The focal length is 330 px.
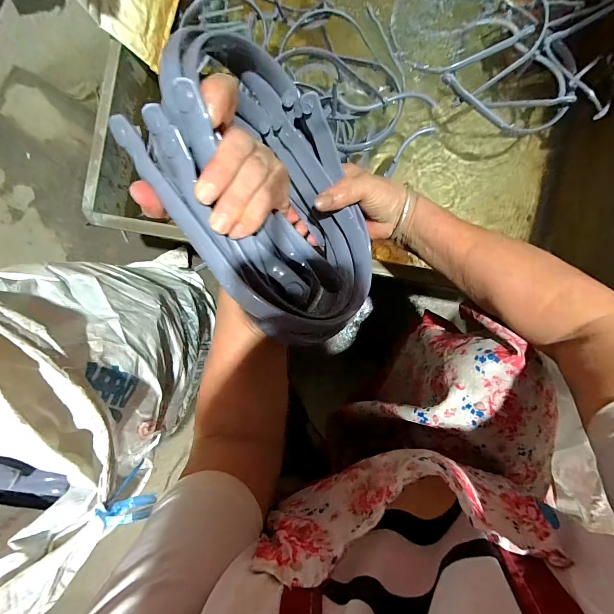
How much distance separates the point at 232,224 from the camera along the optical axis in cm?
21.5

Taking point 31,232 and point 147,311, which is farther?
point 31,232

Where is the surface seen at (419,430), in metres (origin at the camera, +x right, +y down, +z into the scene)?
(0.126, 0.140, 0.377)

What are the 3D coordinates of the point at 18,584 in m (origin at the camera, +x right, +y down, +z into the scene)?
(-0.238, 0.229, 0.276)

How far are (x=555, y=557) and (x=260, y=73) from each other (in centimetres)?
42.2

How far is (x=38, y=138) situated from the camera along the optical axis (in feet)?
2.720

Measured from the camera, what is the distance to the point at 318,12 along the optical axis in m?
0.589

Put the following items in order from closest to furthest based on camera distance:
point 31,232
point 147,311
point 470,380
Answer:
point 470,380 → point 147,311 → point 31,232

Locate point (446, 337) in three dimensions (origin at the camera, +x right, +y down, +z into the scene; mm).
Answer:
(162, 35, 387)

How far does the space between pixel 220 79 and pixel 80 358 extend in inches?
11.53

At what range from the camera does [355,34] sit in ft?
1.965

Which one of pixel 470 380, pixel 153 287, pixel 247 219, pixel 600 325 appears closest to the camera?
pixel 247 219

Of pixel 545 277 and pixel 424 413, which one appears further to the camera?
pixel 424 413

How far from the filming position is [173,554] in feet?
0.609

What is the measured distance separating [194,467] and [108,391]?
6.11 inches

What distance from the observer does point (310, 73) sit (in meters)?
0.695

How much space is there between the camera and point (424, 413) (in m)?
0.331

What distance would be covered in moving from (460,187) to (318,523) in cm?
67.7

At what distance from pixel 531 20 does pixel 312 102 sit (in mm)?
530

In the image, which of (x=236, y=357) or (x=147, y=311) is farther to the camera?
(x=147, y=311)

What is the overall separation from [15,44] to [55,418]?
1.056 metres

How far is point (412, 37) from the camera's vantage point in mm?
577

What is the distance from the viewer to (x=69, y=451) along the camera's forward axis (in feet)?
1.018
